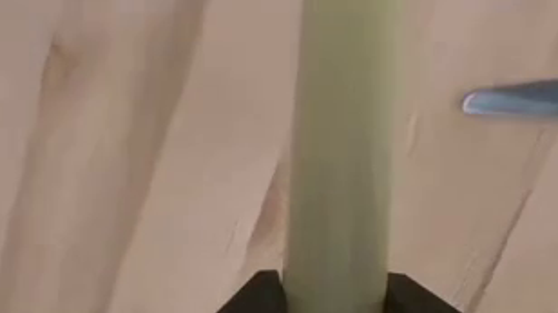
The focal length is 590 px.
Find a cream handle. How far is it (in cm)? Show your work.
Location: (343, 232)
Edges: (290, 173), (389, 182)
Size in pixels = √((389 − 290)² + (182 − 173)²) = 99 px
Actual size ≈ 1.5 cm
Depth = focal length × actual size ÷ size in pixels = 590 × 1.5 ÷ 99 = 8.9 cm
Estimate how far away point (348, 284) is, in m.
0.09
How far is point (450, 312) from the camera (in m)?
0.09
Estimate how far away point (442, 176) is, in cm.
21.7
